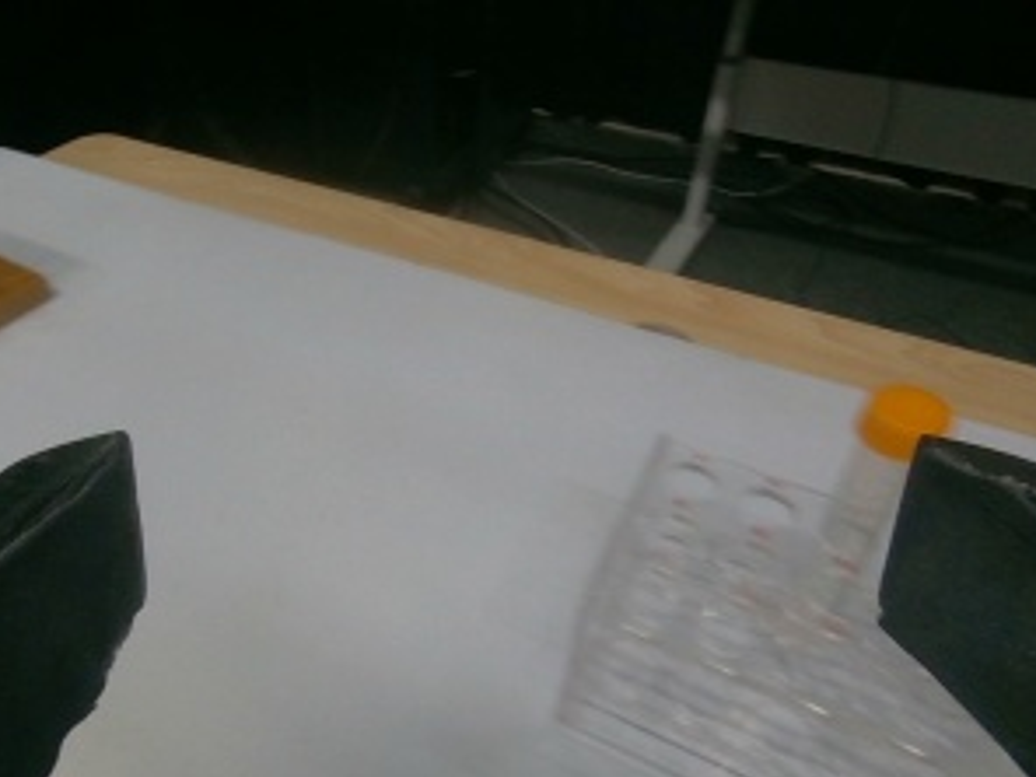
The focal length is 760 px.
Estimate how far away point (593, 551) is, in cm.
31.5
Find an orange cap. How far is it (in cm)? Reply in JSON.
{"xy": [904, 414], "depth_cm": 19.5}
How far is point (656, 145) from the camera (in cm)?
207.9
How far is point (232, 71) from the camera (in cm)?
158.6
